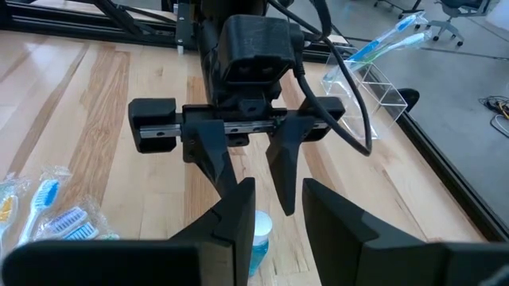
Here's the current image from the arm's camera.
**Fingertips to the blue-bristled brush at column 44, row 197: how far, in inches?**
I estimate 9.8 in.

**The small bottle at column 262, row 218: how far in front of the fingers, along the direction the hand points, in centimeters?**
The small bottle at column 262, row 218: 7.7 cm.

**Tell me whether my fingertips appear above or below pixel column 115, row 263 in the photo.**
The fingertips appear above pixel column 115, row 263 in the photo.

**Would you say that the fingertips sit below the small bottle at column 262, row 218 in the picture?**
No.

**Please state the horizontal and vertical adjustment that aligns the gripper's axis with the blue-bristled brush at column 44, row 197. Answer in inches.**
Move 8.2 in left and 3.0 in down.

